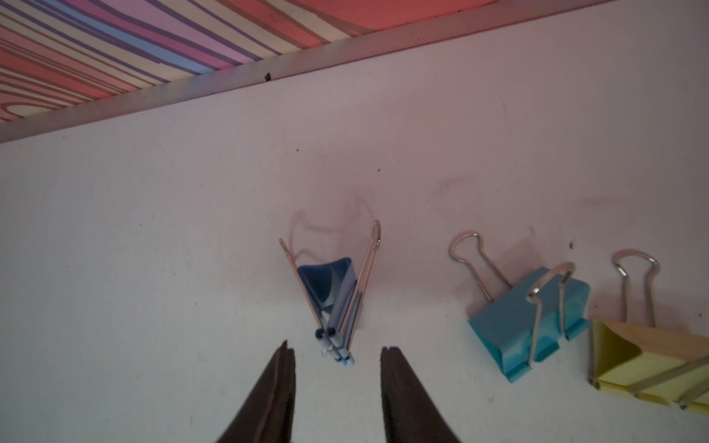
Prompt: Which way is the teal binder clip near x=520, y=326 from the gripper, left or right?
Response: Right.

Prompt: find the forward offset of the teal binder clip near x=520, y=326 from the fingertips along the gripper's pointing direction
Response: 28 mm.

